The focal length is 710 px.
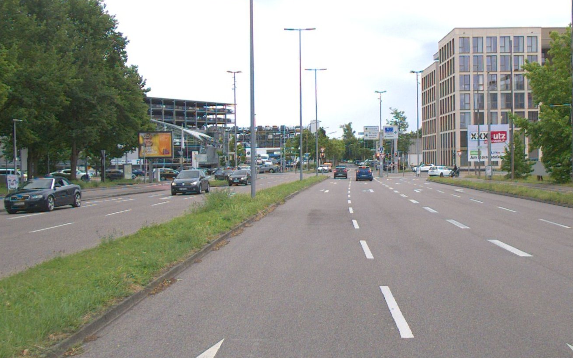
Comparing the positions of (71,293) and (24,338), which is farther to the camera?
(71,293)

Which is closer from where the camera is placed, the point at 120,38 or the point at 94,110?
the point at 94,110

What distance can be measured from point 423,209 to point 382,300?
1750 centimetres

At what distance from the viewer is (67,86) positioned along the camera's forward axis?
5298cm

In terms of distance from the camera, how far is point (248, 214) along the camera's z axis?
784 inches

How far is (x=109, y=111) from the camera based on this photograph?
68041 mm

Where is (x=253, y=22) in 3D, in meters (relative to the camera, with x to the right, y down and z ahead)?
(-1.33, -6.03, 28.78)

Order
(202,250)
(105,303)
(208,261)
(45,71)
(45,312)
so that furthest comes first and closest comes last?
(45,71), (202,250), (208,261), (105,303), (45,312)

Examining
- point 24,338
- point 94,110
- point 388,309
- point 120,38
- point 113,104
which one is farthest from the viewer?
point 120,38

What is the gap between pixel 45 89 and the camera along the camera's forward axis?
50740 mm

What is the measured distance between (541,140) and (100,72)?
39284 mm

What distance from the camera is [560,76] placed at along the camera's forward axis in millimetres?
47245

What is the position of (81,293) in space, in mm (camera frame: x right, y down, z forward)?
(-2002, 1071, 7120)

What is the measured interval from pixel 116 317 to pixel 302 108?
5192 centimetres

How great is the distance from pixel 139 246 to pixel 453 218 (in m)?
12.0

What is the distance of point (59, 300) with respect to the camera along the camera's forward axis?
22.0ft

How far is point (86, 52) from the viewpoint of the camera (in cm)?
6578

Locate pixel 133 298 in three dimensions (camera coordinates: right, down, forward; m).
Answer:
(-1.66, 1.24, 7.85)

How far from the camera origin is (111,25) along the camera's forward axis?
251 ft

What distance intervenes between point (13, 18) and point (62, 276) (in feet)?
159

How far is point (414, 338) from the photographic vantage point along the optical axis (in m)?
6.25

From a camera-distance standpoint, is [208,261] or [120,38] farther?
[120,38]

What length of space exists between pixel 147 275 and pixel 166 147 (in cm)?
6997
